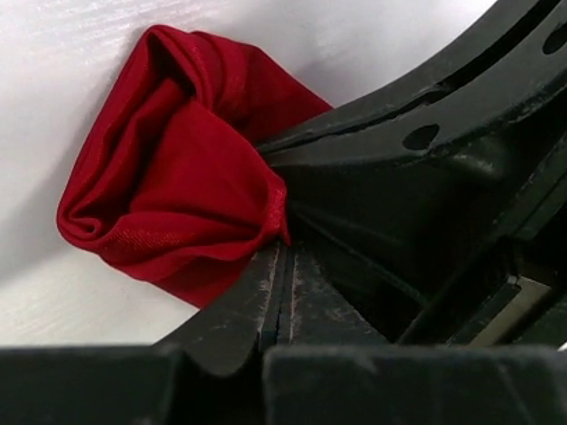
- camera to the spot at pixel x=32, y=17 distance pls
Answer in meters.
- 0.135 m
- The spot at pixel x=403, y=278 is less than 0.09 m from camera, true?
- no
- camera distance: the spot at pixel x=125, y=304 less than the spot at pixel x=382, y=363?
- no
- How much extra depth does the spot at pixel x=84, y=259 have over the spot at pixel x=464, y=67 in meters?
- 0.042 m
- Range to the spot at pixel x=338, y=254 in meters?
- 0.147 m
